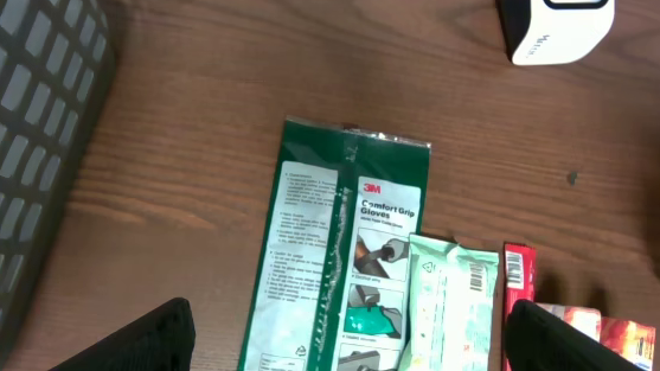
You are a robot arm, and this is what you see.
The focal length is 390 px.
i need the depth for point column 456, row 1
(a) 41.4 centimetres
(b) 24.5 centimetres
a
Not the pixel distance, the real one: how far is point column 456, row 1 from point column 469, row 130?
(a) 15.1 centimetres
(b) 5.7 centimetres
(c) 9.3 centimetres
a
Distance of point column 537, row 360 from the lens?
(a) 15.9 centimetres
(b) 32.5 centimetres
(c) 7.8 centimetres
c
Tell me if point column 179, row 243 is beyond 44 centimetres from the camera.
(a) No
(b) Yes
a
Next, the distance between point column 646, row 142 and point column 346, row 238.
(a) 71.6 centimetres
(b) 149.7 centimetres
(c) 34.3 centimetres
(d) 16.4 centimetres
c
Of point column 83, row 262 and point column 469, row 130, which is a longer way from the camera?
(a) point column 83, row 262
(b) point column 469, row 130
b
Has point column 346, row 238 got more than 51 centimetres of space between it and the camera?
(a) No
(b) Yes
a
Point column 537, row 360 is how far from point column 179, row 243?
(a) 30.6 centimetres
(b) 17.6 centimetres
a
